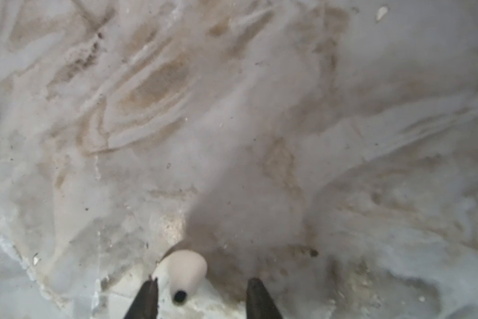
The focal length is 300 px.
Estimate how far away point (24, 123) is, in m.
0.121
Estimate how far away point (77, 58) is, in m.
0.112
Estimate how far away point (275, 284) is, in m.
0.106
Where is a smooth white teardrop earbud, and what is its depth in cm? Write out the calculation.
Pixel: (187, 264)
Endpoints: (168, 280), (206, 271)
Size in the image = √((206 - 168)² + (280 - 271)²) = 39 px
Real size ≈ 1.4 cm
Depth = focal length · real size / size in the image = 300 · 1.4 / 39 = 10.8 cm
